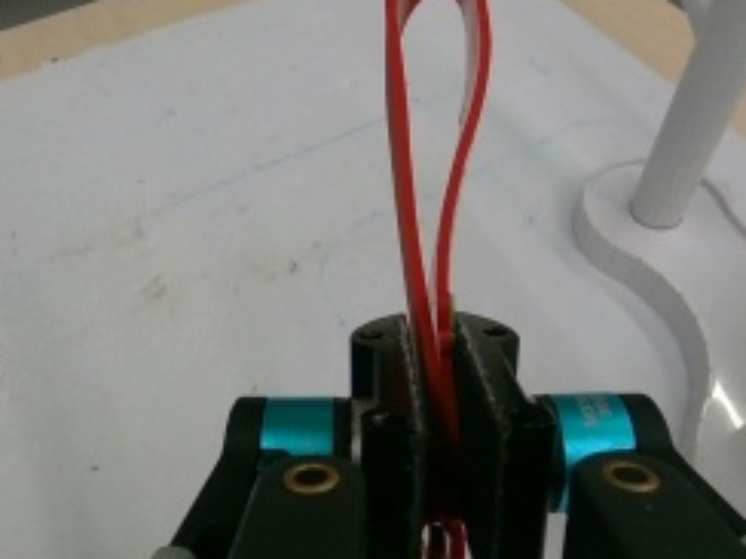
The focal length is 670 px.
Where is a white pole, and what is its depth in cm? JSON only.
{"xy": [674, 187], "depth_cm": 23.9}
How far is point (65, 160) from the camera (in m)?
0.309
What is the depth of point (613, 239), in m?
0.251
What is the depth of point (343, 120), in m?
0.317
